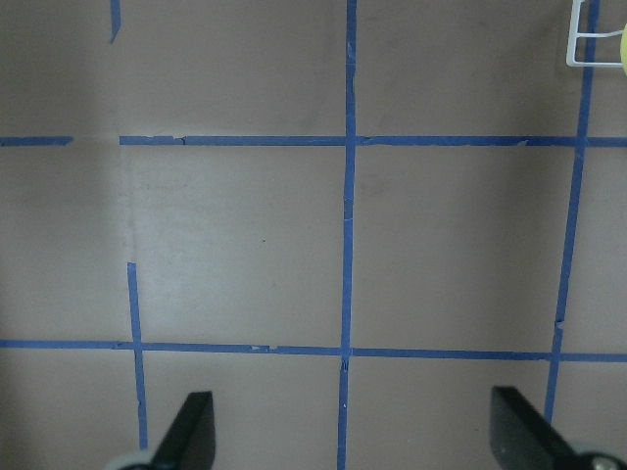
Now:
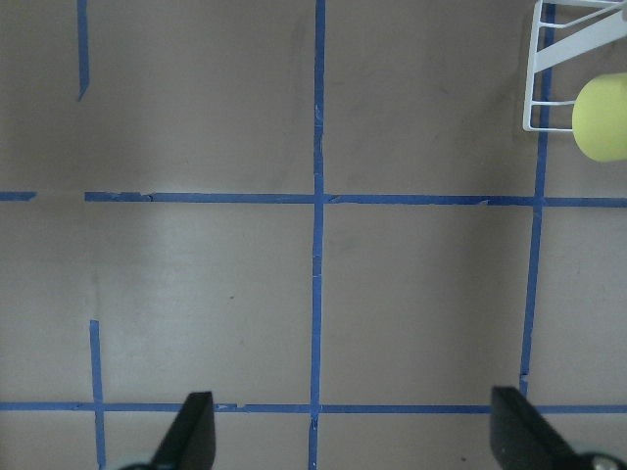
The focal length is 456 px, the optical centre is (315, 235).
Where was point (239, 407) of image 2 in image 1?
[271, 349]
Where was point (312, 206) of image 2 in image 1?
[343, 148]
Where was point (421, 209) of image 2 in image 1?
[456, 150]
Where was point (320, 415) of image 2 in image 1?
[351, 358]
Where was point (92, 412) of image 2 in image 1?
[131, 351]
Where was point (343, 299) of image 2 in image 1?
[374, 243]
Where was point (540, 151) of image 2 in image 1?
[584, 87]
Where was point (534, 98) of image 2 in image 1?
[579, 30]
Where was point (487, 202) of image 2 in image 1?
[526, 142]
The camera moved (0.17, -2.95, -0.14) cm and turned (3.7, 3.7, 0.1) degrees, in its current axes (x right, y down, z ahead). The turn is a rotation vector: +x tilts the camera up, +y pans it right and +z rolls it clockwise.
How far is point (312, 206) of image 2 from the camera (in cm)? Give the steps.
Match in image 1: (343, 148)
Lens distortion: small
Without the rotation = (343, 148) rotated by (-3.7, -3.7, -0.1) degrees = (313, 178)
Disparity in y = 178 - 206 = -28 px
Pixels from centre = 178 - 235 = -57 px
Depth = (focal length × move down - pixels from centre × move ahead) / disparity = (456 × (-2.95) - (-57) × (-0.14)) / (-28) = (-1345.2 - 7.98) / (-28) = -1353.18 / (-28) = 48.3 cm
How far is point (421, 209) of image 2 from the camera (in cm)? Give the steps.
Match in image 1: (456, 150)
Lens distortion: small
Without the rotation = (456, 150) rotated by (-3.7, -3.7, -0.1) degrees = (423, 181)
Disparity in y = 181 - 209 = -28 px
Pixels from centre = 181 - 235 = -54 px
Depth = (focal length × move down - pixels from centre × move ahead) / disparity = (456 × (-2.95) - (-54) × (-0.14)) / (-28) = (-1345.2 - 7.56) / (-28) = -1352.76 / (-28) = 48.3 cm
